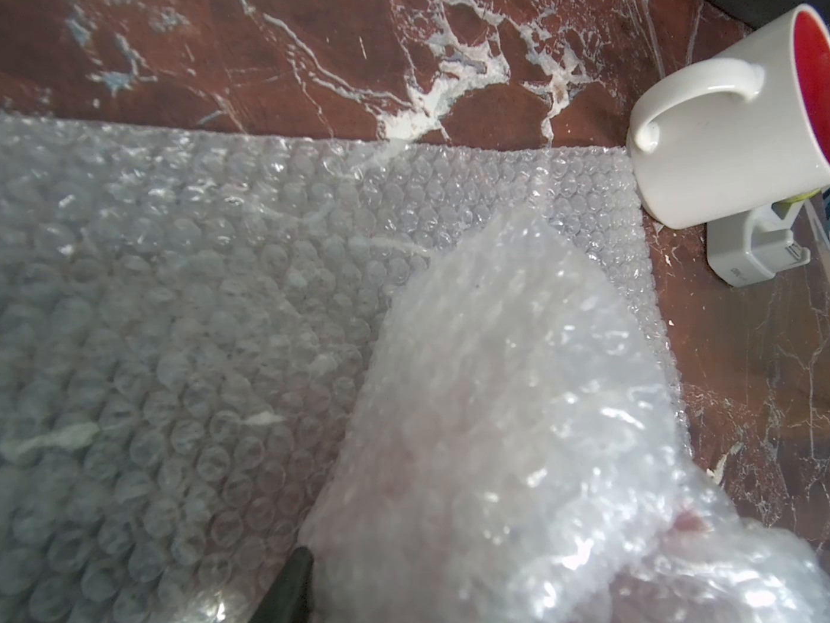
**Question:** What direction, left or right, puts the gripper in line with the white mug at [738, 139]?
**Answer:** Right

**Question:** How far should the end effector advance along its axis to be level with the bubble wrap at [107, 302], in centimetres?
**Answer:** About 4.3 centimetres

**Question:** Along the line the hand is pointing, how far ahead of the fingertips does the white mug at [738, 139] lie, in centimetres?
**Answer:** About 16.2 centimetres

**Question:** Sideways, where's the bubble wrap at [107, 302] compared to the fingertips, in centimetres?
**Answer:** 8.1 centimetres to the left

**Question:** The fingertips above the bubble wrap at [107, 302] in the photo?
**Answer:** No

